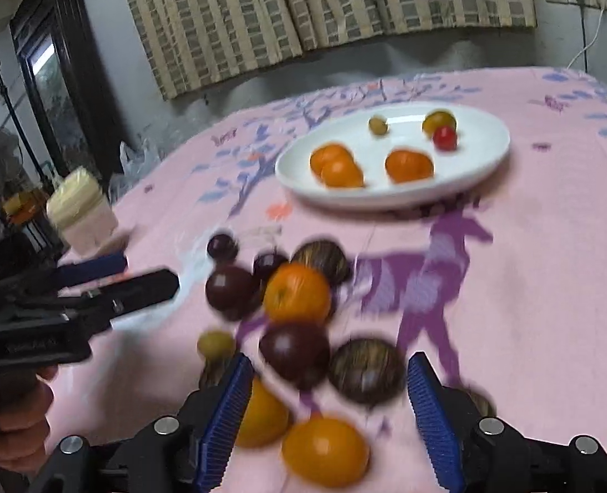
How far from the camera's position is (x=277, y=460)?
144mm

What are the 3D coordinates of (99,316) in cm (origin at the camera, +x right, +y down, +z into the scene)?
(-9.2, 2.9, 13.1)

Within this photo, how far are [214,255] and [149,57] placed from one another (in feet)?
4.318

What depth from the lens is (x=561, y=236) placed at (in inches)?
7.61

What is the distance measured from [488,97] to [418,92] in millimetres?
130

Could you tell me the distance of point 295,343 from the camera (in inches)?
6.60

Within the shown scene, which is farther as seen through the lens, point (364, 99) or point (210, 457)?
point (364, 99)

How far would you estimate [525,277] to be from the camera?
0.596 feet

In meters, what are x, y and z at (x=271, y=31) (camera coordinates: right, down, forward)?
(-0.111, -0.675, 0.918)

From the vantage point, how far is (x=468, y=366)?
0.154 meters

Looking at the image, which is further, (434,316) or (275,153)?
(275,153)

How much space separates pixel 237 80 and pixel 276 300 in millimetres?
1255

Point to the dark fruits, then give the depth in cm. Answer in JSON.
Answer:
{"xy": [294, 347], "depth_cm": 16.7}

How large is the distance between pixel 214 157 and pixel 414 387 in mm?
545

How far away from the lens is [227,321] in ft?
0.792

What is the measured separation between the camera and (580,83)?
42.2 centimetres

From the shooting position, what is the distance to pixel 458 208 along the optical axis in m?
0.259

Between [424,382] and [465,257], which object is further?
[465,257]
